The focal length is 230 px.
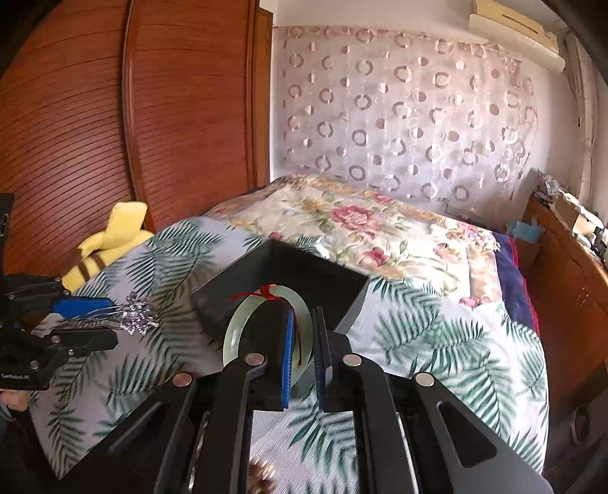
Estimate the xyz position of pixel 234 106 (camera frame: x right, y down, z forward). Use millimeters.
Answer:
(-354, -773, 992)

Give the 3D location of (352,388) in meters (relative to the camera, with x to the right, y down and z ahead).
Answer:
(0.017, 0.045, 0.069)

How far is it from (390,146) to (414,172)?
0.289 metres

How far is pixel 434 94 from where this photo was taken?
1260mm

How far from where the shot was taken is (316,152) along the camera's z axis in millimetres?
2011

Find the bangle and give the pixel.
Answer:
(266, 327)

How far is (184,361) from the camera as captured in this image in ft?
0.649

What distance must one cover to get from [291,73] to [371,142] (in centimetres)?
99.0

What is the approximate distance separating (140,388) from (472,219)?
220.7 centimetres

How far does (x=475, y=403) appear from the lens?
0.150m

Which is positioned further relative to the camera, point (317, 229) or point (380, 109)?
point (380, 109)

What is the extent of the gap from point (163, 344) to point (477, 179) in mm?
2106

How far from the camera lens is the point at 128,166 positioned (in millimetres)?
655

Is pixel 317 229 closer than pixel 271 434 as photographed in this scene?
No

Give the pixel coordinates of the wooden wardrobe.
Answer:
(95, 114)

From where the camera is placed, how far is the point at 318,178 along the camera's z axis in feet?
4.612

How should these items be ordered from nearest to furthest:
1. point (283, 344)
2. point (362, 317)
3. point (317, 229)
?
point (283, 344) < point (362, 317) < point (317, 229)

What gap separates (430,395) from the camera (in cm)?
5.6

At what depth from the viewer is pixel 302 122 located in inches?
74.97
